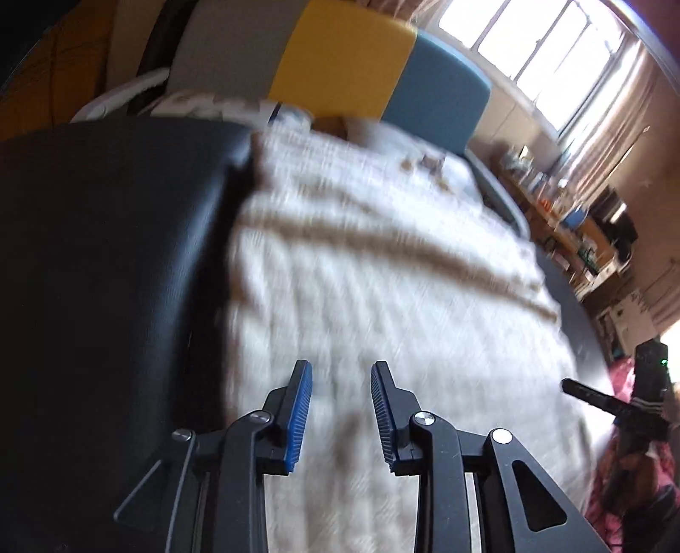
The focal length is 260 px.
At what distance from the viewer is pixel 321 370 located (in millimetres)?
128

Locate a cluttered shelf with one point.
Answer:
[565, 213]

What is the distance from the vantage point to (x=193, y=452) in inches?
2.42

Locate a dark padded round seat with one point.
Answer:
(106, 255)

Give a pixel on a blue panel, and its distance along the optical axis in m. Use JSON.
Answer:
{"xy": [438, 85], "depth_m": 0.638}

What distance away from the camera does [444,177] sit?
0.69m

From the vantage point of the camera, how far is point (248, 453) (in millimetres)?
62

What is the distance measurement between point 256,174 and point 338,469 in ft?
0.66

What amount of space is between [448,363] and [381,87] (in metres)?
0.86

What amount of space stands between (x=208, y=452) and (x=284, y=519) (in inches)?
2.03

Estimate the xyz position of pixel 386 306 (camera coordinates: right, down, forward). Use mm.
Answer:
(30, 5, 168)

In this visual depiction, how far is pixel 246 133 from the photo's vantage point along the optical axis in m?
0.28

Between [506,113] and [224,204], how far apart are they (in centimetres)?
147.7

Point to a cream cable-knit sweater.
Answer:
(383, 277)

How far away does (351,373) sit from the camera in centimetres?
13.3

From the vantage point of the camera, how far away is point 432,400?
0.14m

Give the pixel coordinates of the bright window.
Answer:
(531,43)

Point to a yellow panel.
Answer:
(344, 55)

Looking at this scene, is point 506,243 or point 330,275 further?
point 506,243

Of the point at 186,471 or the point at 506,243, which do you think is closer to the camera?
the point at 186,471

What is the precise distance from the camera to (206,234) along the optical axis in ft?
0.57

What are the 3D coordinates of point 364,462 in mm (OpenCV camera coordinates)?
(12, 79, 108)

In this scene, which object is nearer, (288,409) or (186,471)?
(186,471)
